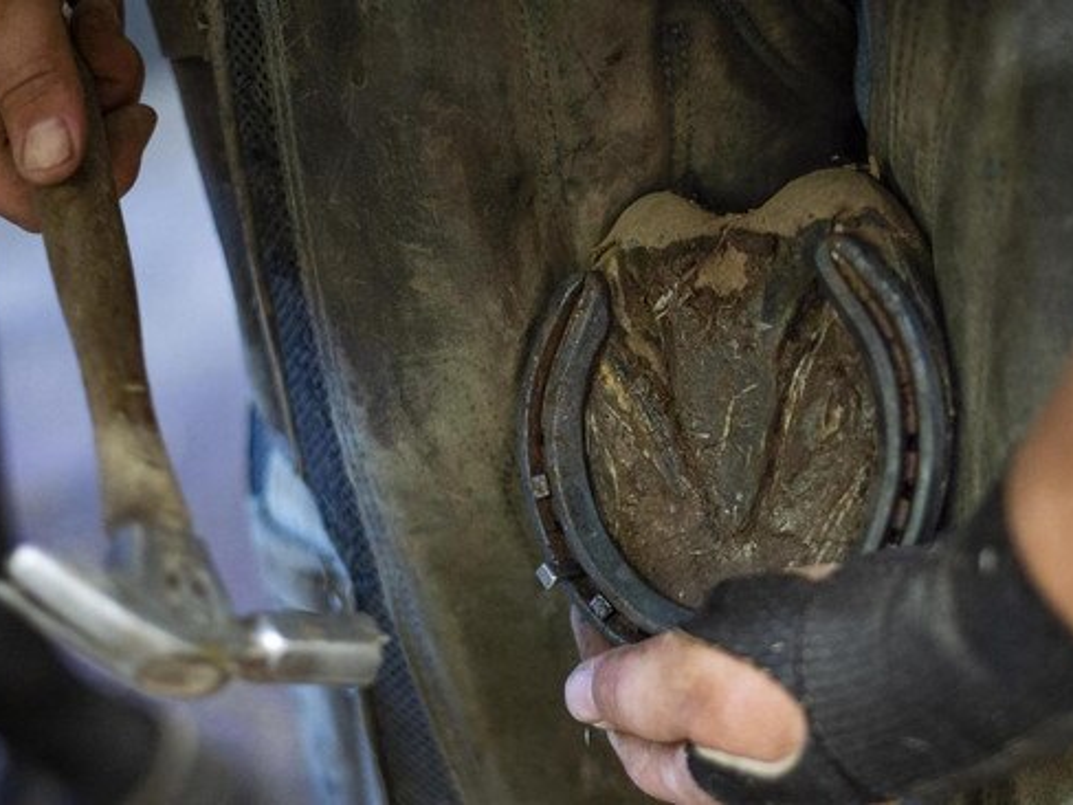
[INFO] the hammer head at column 181, row 619 range from camera: 0.678 meters.
[INFO] sensor-to-hammer handle at column 111, row 333 distance: 0.793 meters.
